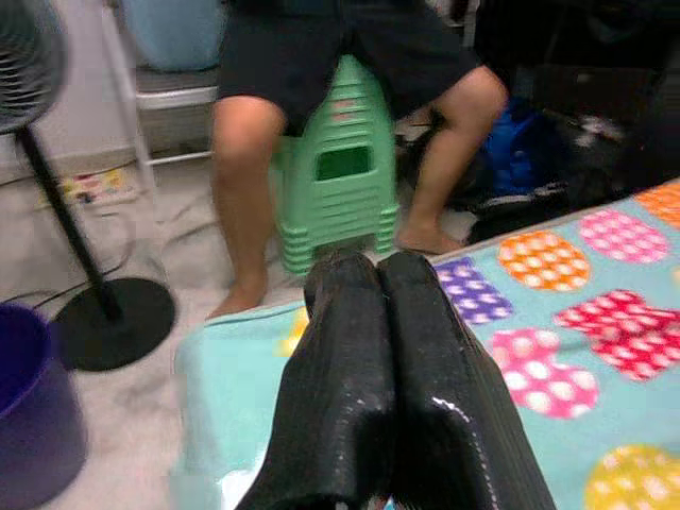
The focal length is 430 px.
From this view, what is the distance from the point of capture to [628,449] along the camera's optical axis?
0.43 meters

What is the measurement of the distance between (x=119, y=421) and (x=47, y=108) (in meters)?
0.60

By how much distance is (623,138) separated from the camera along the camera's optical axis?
96.8cm

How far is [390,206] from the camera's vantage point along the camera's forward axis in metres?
1.15

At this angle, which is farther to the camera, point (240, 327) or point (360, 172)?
point (360, 172)

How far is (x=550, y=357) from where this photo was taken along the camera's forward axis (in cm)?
51.3

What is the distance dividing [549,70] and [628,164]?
0.30 metres

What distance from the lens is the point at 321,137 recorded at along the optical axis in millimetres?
967

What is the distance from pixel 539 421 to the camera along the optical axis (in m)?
0.45

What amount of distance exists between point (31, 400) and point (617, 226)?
0.94 meters

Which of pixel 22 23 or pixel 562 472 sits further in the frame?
pixel 22 23

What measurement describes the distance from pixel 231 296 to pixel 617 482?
81.2 cm

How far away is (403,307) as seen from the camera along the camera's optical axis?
71mm

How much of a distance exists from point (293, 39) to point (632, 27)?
0.69m

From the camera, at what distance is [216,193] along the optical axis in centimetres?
83.9

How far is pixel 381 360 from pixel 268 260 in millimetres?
1170

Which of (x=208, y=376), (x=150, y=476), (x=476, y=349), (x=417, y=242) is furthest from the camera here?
(x=417, y=242)

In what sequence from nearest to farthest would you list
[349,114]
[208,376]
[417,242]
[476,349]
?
[476,349] → [208,376] → [349,114] → [417,242]

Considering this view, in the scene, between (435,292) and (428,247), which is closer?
(435,292)

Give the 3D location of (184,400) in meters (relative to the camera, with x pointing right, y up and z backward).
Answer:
(-0.178, -0.168, -0.491)

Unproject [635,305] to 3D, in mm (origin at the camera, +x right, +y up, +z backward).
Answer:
(400, -72, -586)

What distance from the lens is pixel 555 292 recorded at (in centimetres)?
59.8

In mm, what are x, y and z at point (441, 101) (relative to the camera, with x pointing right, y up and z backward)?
(222, 334, -955)
